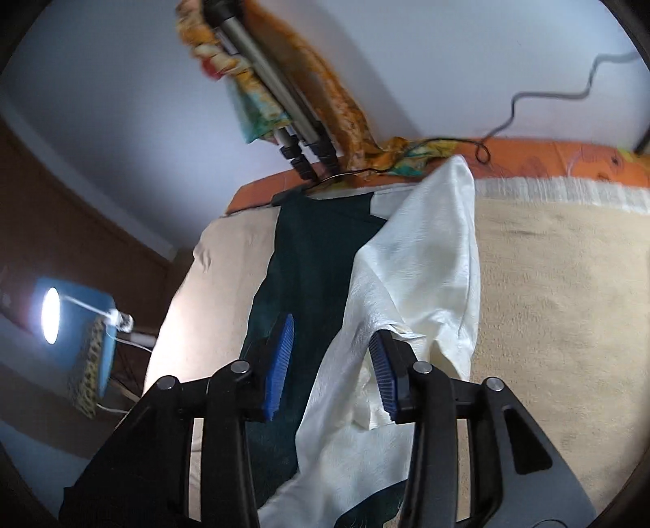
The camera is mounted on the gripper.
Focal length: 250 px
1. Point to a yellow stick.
No yellow stick in view, so I can't say.
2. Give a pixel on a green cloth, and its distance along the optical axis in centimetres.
(309, 260), 27 cm
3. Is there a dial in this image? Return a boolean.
false
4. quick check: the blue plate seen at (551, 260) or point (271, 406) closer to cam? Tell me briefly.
I can't see the blue plate here.
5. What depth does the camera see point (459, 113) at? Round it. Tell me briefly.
I'd say 23 cm.
